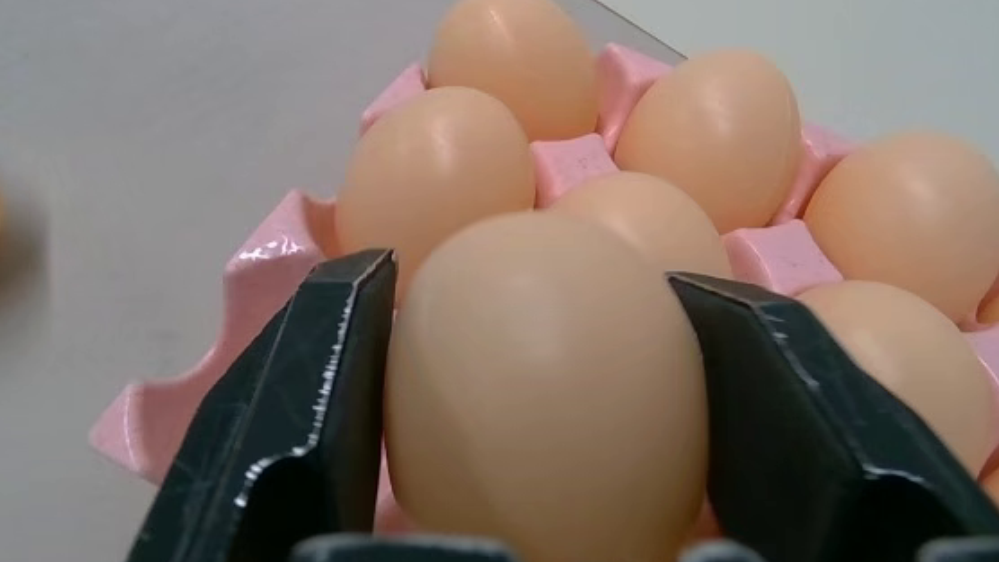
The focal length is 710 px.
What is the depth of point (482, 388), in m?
0.073
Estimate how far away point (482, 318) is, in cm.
7.6
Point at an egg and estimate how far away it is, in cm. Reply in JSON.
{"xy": [547, 395], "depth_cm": 7.2}
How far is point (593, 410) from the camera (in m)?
0.073
